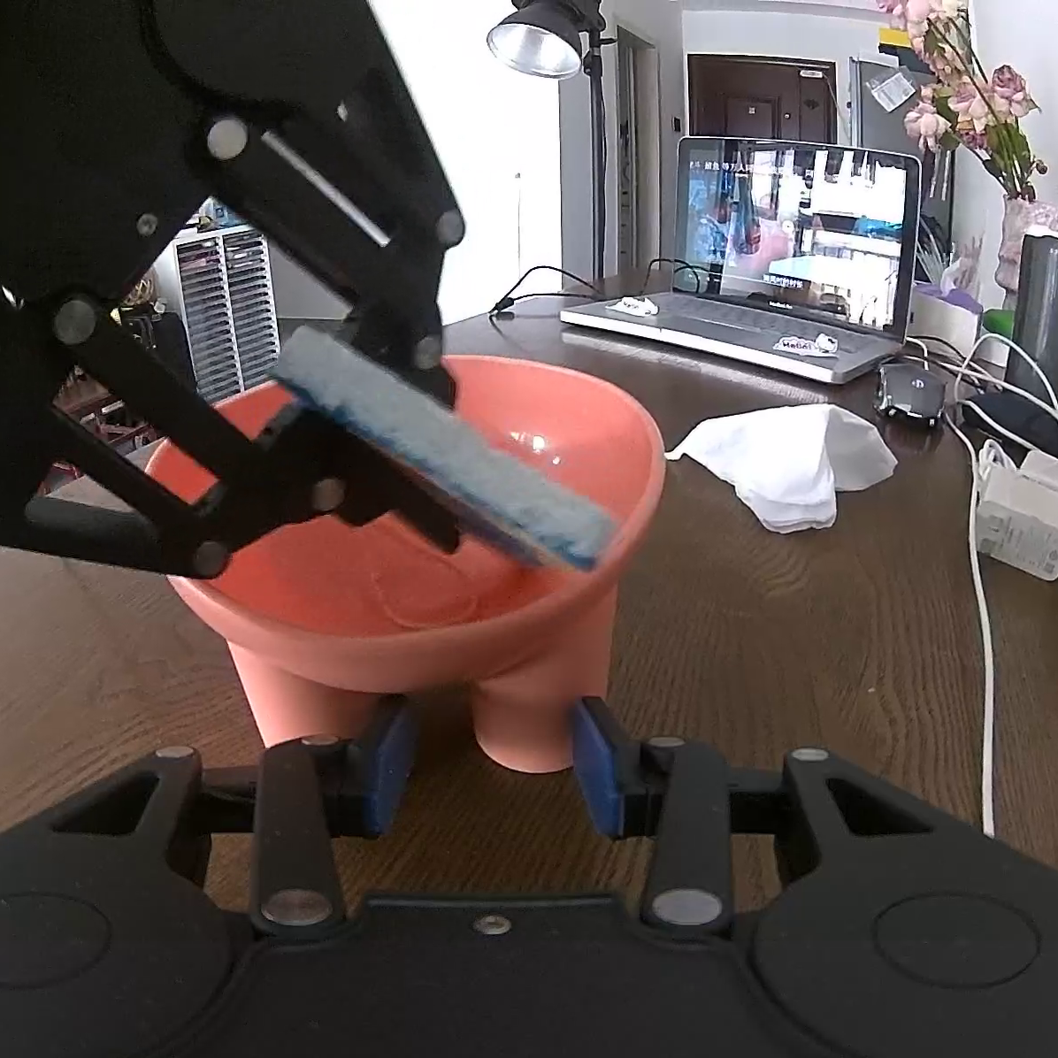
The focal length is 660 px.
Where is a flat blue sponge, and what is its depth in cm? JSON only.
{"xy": [456, 461], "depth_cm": 10.8}
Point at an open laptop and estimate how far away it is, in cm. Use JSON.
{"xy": [792, 257], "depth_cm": 65.3}
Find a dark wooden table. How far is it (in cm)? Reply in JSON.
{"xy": [801, 673], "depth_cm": 20.1}
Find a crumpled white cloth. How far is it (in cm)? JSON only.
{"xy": [783, 470], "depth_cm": 29.4}
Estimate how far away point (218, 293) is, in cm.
264.9
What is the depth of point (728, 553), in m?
0.269
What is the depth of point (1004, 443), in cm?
37.0
